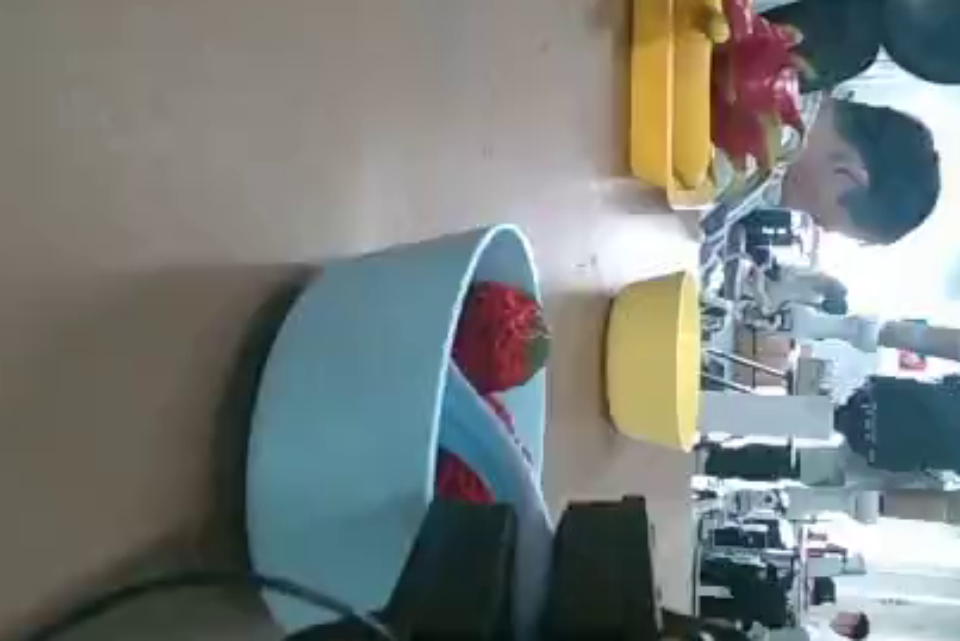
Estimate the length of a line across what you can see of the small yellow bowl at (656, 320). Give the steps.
True span ≈ 10.2 cm
Opposite edges: (652, 279), (652, 444)
Span in the image = 444 - 279 = 165 px
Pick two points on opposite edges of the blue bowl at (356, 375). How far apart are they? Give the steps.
True span ≈ 8.2 cm
Opposite edges: (279, 574), (446, 236)
Span in the image = sqrt((446 - 279)^2 + (574 - 236)^2) = 377 px
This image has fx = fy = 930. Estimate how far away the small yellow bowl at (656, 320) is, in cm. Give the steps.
Depth = focal length * true span / span in the image = 930 * 10.2 / 165 = 57.5 cm
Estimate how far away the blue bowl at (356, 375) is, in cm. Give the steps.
Depth = focal length * true span / span in the image = 930 * 8.2 / 377 = 20.2 cm
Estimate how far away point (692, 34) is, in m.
0.605
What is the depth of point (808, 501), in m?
2.505
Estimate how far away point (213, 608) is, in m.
0.202
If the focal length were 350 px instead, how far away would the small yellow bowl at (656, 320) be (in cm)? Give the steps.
Depth = focal length * true span / span in the image = 350 * 10.2 / 165 = 21.6 cm
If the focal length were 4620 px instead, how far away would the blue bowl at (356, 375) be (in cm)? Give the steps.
Depth = focal length * true span / span in the image = 4620 * 8.2 / 377 = 100.5 cm
